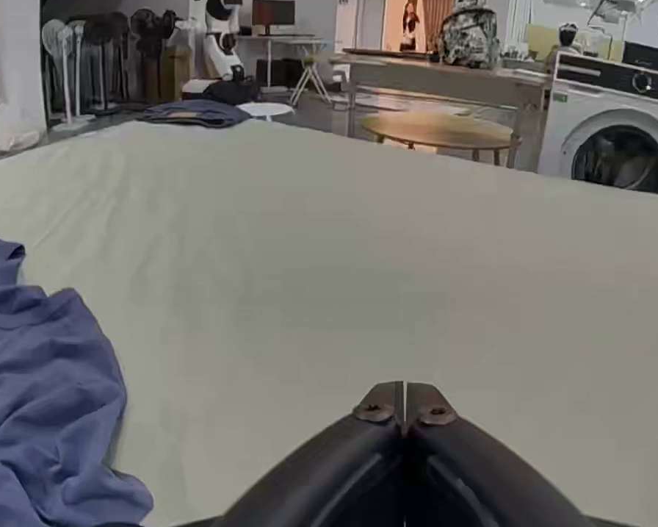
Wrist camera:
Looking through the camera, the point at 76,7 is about 5.1 metres away.
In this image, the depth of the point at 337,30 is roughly 5.5 metres.
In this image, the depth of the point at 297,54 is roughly 5.5 metres.
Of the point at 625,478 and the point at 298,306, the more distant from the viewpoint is the point at 298,306.
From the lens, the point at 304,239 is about 0.5 metres away.
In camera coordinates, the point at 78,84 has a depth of 3.6 metres.
